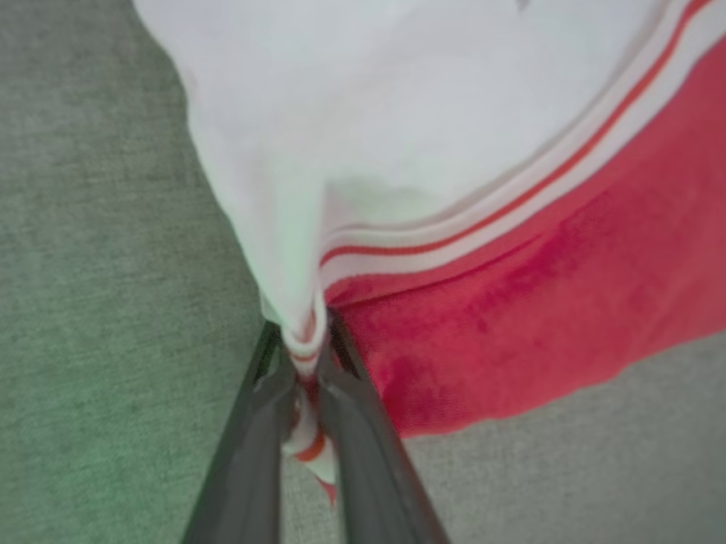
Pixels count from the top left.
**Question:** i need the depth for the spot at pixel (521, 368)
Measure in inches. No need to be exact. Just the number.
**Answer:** 4

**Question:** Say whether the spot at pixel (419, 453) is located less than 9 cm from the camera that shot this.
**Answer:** No

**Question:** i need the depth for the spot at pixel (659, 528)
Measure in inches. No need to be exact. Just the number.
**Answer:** 6

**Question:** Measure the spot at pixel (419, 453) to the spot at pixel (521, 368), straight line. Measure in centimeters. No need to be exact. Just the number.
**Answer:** 3

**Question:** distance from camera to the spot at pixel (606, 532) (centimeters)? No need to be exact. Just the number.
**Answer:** 14

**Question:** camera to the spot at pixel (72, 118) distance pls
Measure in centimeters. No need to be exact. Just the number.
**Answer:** 7

